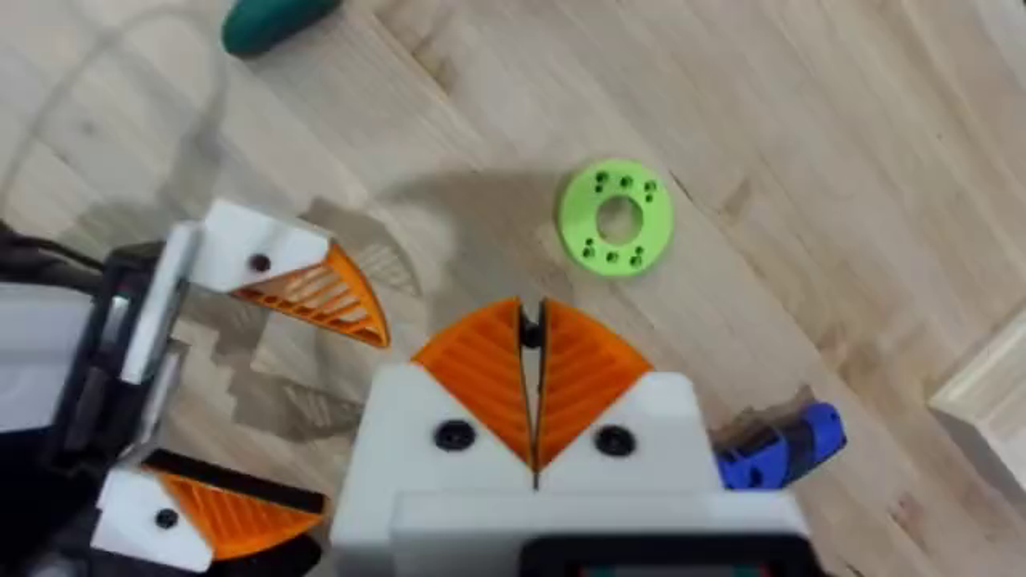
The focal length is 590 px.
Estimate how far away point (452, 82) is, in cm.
43.2
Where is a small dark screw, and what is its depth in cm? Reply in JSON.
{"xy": [454, 433], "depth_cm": 14.3}
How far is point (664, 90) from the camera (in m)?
0.454
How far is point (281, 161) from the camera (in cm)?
42.5
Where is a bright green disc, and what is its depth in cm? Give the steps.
Position in the image: (614, 177)
Edges: (615, 159), (615, 276)
Size in the image = 276 - 159 = 117 px
True size ~ 8.8 cm
Depth = focal length * true size / size in the image = 590 * 8.8 / 117 = 44.4 cm
